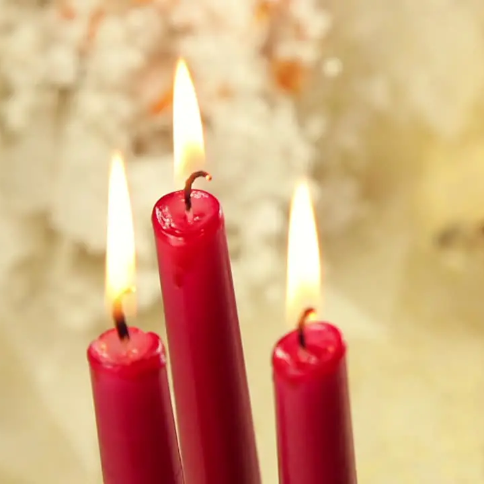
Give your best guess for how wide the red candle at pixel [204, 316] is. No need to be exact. 2 cm.
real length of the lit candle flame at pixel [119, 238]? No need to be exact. 5 cm.
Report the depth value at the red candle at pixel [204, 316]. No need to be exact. 38 cm.
